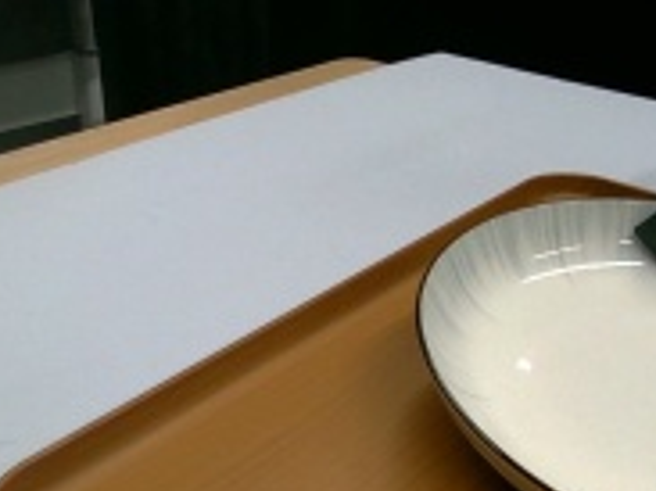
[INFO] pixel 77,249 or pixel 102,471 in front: pixel 102,471
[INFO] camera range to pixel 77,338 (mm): 314
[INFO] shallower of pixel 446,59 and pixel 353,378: pixel 353,378
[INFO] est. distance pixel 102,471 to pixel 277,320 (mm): 97
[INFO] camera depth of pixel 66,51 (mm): 1835
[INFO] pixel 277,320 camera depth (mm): 312
